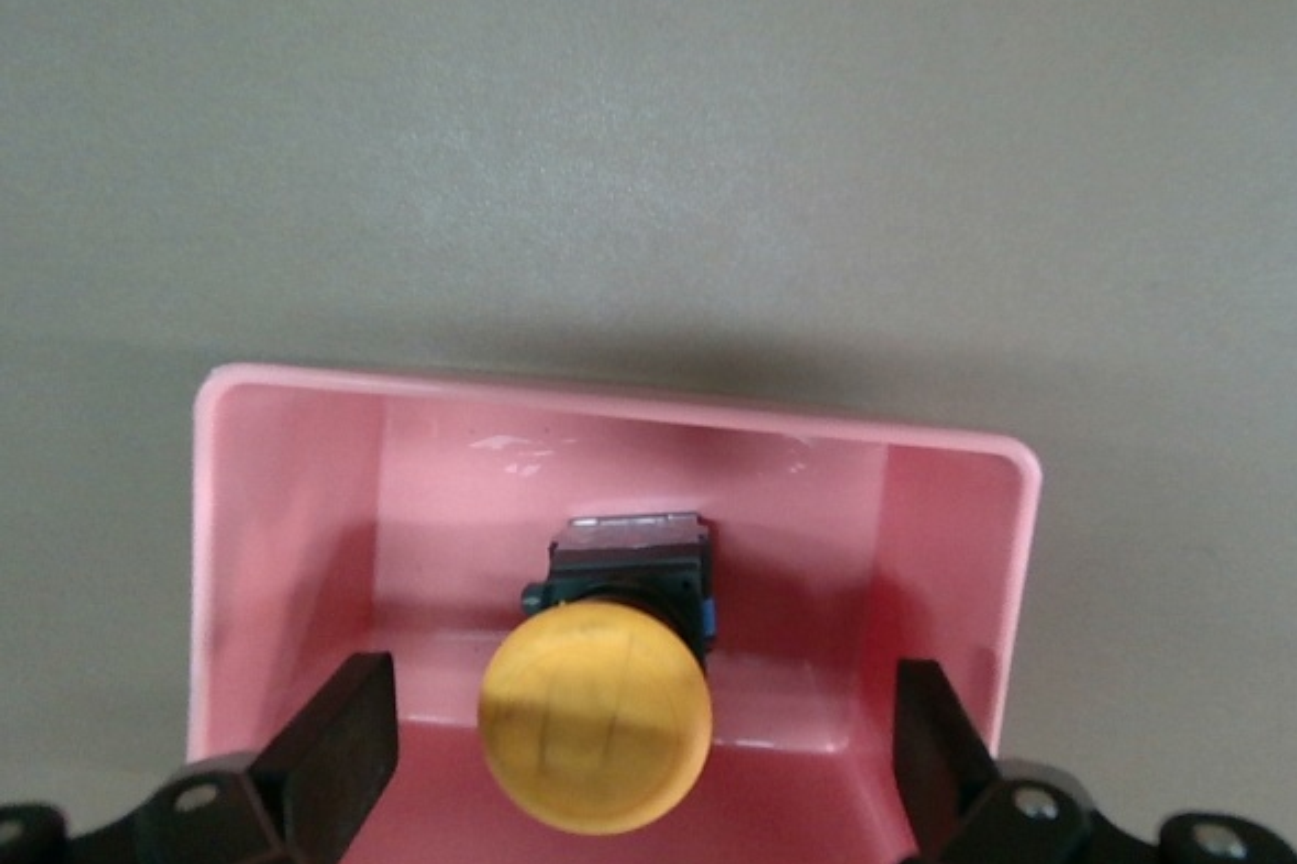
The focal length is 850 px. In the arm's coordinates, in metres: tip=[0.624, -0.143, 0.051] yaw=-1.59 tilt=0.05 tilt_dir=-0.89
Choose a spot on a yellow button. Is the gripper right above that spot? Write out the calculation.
Yellow button: at (596, 717)
Where the gripper would land: (652, 680)
Offset right in the picture ≈ -0.008 m
Offset up in the picture ≈ 0.007 m (measured in the arm's xy plane; from this camera angle, the point appears below the landing spot)
Picture right, in the arm's axes = (cos(yaw), sin(yaw)) = (cos(-1.59), sin(-1.59)) = (-0.019, -1.000)
Picture up, in the arm's axes = (-sin(yaw), cos(yaw)) = (1.000, -0.019)
Move = offset right · picture right + offset up · picture up = -0.008 · (-0.019, -1.000) + 0.007 · (1.000, -0.019) = (0.007, 0.008) m
Target = tip + move = (0.624, -0.143) + (0.007, 0.008) = (0.631, -0.135) m
Length of the move = √(0.007² + 0.008²) = 0.011 m
Lined up (within 0.02 m)? 0.011 < 0.02, so yes
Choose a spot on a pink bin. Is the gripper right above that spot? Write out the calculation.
Pink bin: at (289, 502)
Where the gripper would land: (652, 680)
Offset right in the picture ≈ -0.071 m
Offset up in the picture ≈ 0.036 m
Picture right, in the arm's axes = (cos(yaw), sin(yaw)) = (cos(-1.59), sin(-1.59)) = (-0.019, -1.000)
Picture up, in the arm's axes = (-sin(yaw), cos(yaw)) = (1.000, -0.019)
Move = offset right · picture right + offset up · picture up = -0.071 · (-0.019, -1.000) + 0.036 · (1.000, -0.019) = (0.037, 0.070) m
Target = tip + move = (0.624, -0.143) + (0.037, 0.070) = (0.661, -0.073) m
Length of the move = √(0.037² + 0.070²) = 0.079 m
Lined up (within 0.02 m)? 0.079 ≥ 0.02, so no
